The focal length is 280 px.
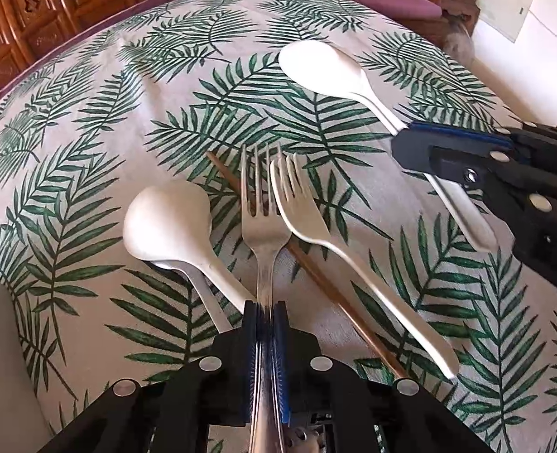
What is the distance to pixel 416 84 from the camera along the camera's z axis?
0.221 m

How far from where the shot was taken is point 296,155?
176 mm

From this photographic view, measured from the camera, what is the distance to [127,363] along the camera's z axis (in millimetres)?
118

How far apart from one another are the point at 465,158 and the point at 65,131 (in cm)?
30.4

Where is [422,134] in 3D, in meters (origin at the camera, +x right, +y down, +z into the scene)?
(0.059, -0.038, 0.099)

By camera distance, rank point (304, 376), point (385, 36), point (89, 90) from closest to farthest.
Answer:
point (304, 376) → point (89, 90) → point (385, 36)

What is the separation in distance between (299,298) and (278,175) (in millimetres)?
72

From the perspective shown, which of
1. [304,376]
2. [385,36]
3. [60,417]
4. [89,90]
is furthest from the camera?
[385,36]

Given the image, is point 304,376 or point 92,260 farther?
point 92,260

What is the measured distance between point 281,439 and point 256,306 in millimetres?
64

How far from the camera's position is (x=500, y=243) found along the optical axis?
149 mm

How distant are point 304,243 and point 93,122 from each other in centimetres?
21.7

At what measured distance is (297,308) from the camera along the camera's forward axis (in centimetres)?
13.3

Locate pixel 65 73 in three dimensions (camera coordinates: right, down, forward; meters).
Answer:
(-0.294, -0.222, 0.262)

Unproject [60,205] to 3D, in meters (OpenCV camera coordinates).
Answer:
(-0.161, -0.018, 0.160)

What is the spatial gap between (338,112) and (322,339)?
15.9 cm

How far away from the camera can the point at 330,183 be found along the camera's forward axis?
0.166 metres

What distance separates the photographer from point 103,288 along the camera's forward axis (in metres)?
0.136

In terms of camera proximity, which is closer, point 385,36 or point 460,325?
point 460,325

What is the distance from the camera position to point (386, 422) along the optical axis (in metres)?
0.061

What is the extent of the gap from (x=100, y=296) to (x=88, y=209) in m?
0.065

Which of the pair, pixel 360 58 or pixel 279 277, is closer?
pixel 279 277

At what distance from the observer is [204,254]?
128 millimetres
